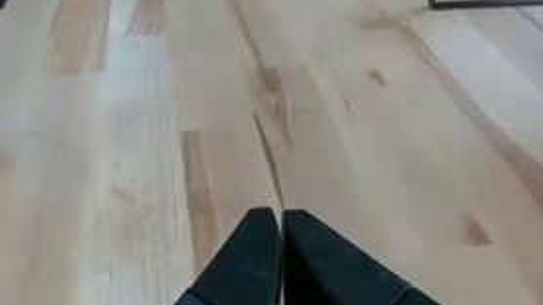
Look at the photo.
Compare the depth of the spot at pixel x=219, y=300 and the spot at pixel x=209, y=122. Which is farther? the spot at pixel x=209, y=122
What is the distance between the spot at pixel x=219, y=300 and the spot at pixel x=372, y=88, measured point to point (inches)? 13.2 in
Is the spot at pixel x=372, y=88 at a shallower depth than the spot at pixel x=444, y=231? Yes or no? no
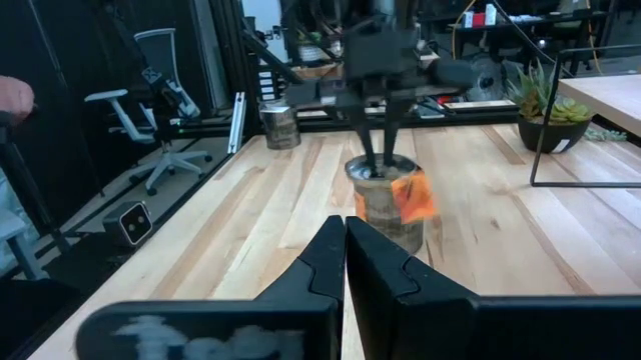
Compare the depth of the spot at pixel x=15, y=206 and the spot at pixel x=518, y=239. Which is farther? the spot at pixel x=15, y=206
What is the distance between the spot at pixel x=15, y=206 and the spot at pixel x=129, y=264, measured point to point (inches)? 85.6 in
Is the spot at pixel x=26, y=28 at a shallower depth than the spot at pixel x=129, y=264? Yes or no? no
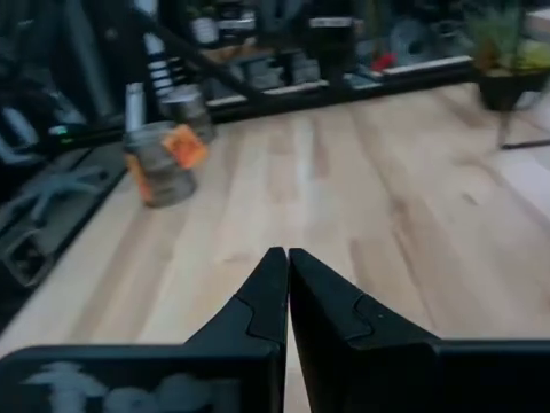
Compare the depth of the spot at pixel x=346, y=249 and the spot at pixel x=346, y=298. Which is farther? the spot at pixel x=346, y=249
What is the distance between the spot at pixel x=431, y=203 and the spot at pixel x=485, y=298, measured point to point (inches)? 5.2 in
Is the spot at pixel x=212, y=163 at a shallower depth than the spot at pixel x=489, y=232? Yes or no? no
